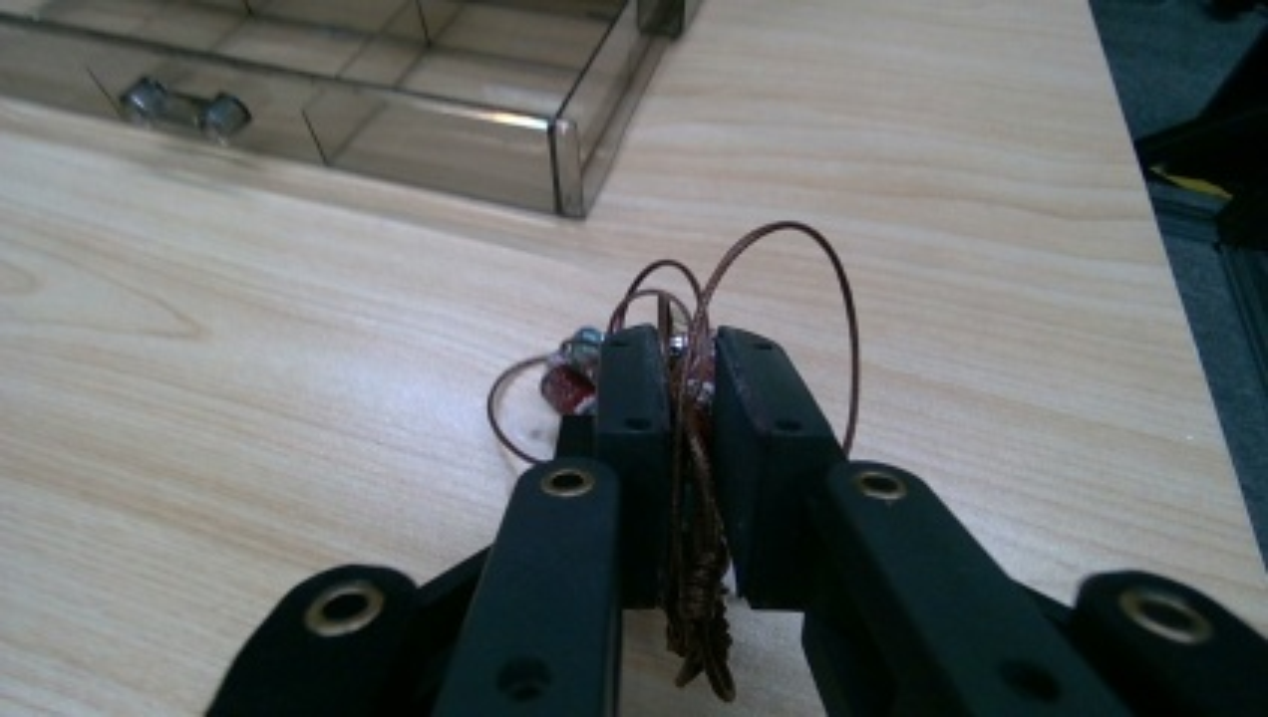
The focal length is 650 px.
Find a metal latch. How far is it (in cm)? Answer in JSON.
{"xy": [183, 106], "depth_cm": 17.8}
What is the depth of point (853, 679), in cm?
6.5
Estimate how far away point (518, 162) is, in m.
0.17
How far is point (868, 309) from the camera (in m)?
0.16
